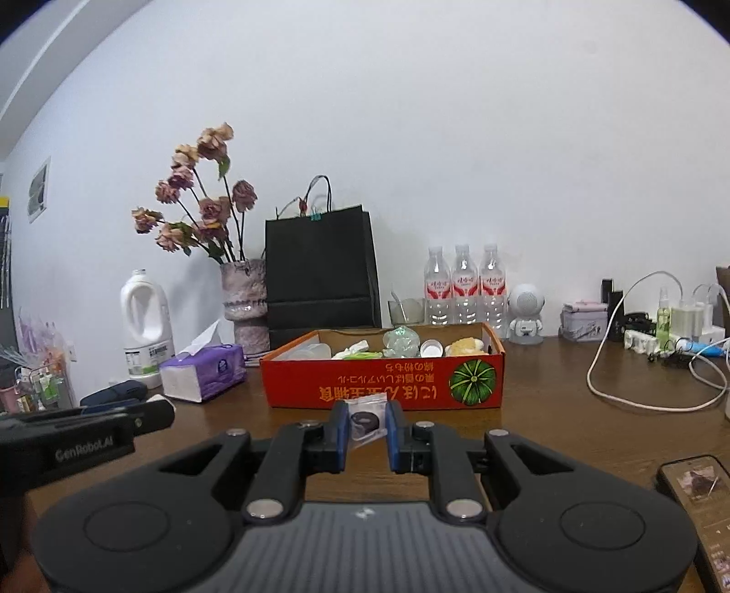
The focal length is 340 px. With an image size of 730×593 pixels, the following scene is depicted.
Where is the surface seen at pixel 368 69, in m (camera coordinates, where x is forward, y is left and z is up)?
(0.726, -0.003, 0.708)

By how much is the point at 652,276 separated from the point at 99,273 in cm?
195.8

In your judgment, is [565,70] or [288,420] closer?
[288,420]

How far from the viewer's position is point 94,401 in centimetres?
43.7

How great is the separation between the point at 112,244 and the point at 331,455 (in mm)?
1457

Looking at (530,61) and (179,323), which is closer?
(530,61)

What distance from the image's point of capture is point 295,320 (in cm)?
77.7

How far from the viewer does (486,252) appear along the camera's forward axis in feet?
2.42

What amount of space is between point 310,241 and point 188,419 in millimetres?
475

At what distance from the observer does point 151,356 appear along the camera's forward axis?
58.3cm

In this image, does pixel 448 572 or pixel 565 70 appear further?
pixel 565 70

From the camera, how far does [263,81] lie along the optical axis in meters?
0.80

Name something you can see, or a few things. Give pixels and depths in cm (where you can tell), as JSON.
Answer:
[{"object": "phone", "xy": [698, 488]}, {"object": "black disc", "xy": [364, 418], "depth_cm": 13.6}]

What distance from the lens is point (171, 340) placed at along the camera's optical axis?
0.65 meters

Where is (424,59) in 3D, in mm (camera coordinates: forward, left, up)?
(687, -152, 719)

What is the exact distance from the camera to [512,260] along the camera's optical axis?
2.458ft

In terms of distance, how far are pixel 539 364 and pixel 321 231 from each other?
535 mm

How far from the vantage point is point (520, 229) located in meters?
0.73
